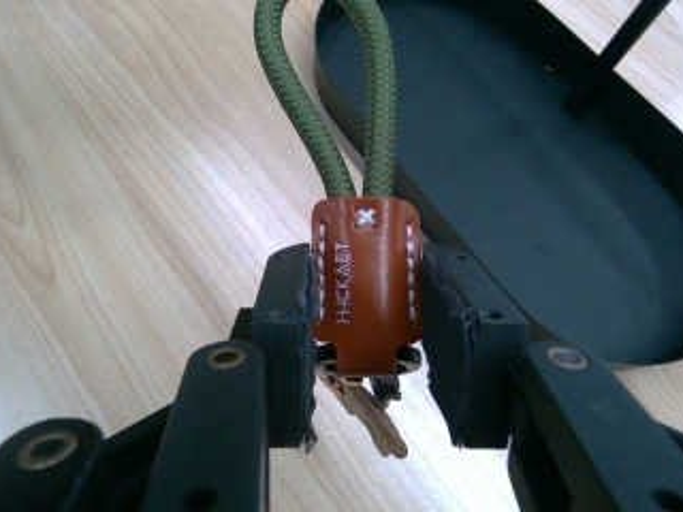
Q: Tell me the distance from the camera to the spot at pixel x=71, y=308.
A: ~236 mm
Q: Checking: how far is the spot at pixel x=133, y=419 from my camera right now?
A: ~219 mm
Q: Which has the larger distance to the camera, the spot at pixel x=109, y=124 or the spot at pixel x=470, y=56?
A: the spot at pixel x=470, y=56
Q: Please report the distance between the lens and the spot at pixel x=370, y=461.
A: ~222 mm
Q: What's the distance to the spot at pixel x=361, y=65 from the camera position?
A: ~309 mm
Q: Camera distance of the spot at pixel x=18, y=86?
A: ~283 mm
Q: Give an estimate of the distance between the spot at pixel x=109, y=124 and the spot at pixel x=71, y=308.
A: ~115 mm
